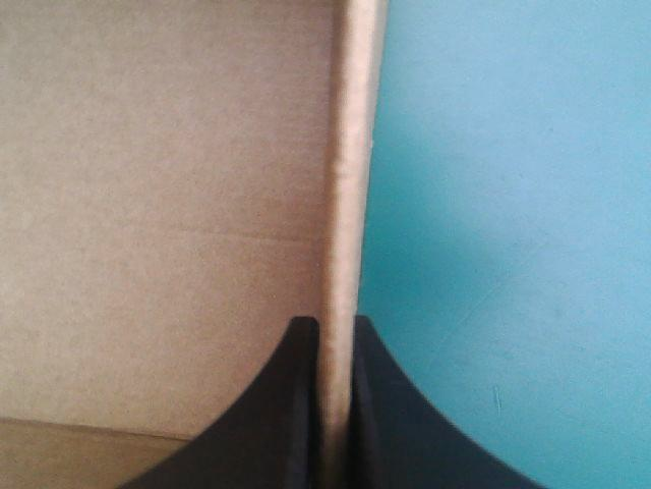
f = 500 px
(1) What's the length of the vector from the spot at 275,396 to the box at 162,204?
Solution: 0.107 m.
(2) What's the length of the vector from the spot at 513,290 to the spot at 498,156?
Solution: 0.046 m.
(3) What's the length of the vector from the spot at 281,289 to the spot at 282,88?
Solution: 0.067 m.
